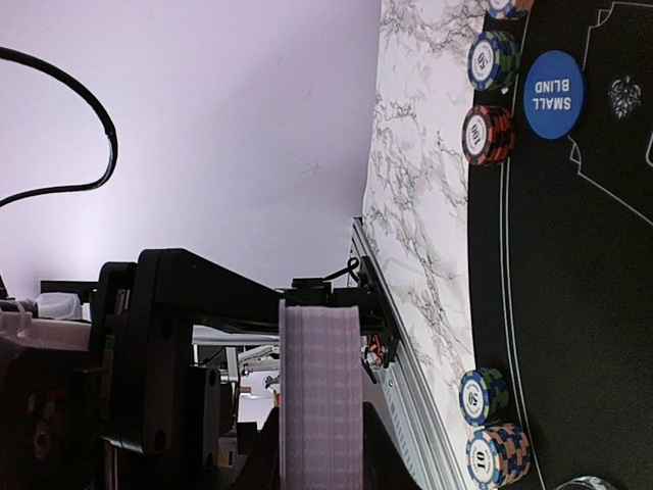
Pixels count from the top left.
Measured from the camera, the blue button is 14.3 centimetres away.
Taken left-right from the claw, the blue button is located 12.2 centimetres right.
